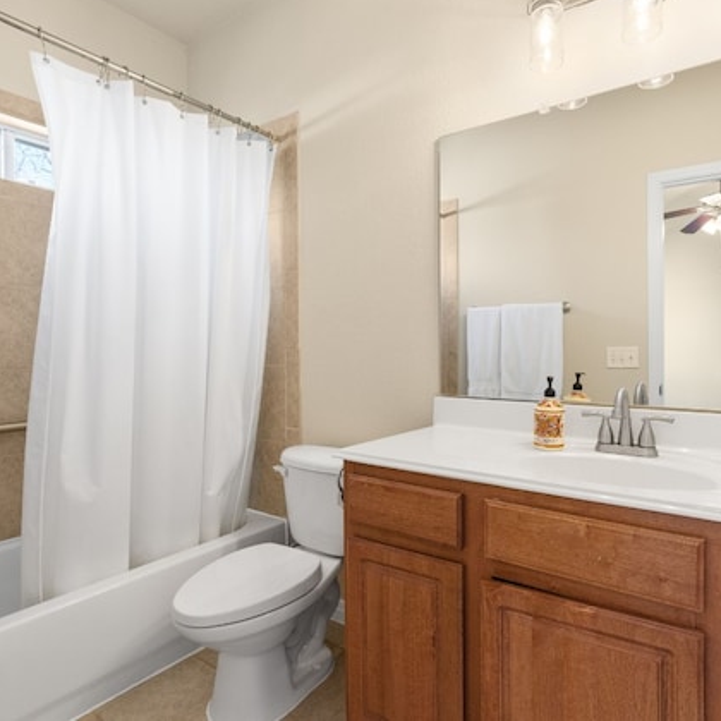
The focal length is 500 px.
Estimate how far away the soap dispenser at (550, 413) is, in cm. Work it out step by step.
Opposite edges: (548, 376), (548, 449)
True size ≈ 20.3 cm
Size in the image = 449 - 376 = 73 px
Distance = focal length × true size / size in the image = 500 × 20.3 / 73 = 139.0 cm
